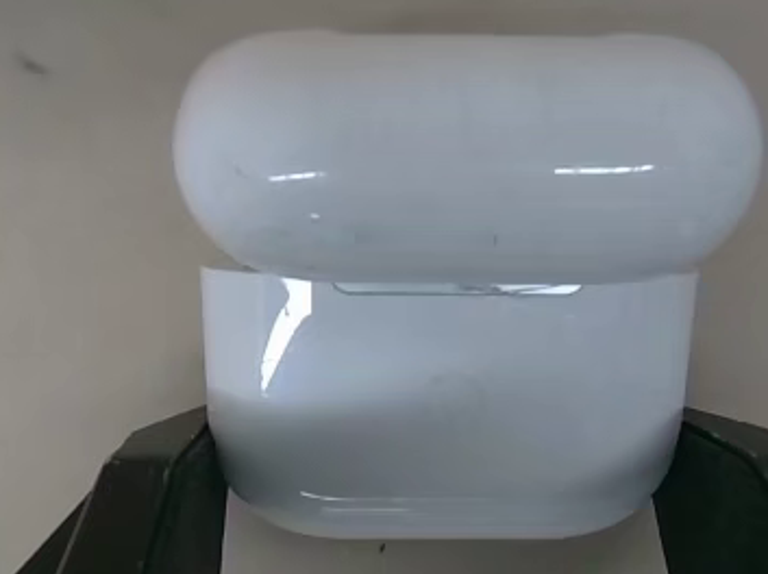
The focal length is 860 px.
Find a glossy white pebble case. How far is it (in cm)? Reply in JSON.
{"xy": [473, 218], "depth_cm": 7.0}
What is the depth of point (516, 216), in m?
0.070
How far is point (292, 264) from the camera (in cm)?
7.5
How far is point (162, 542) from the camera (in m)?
0.069
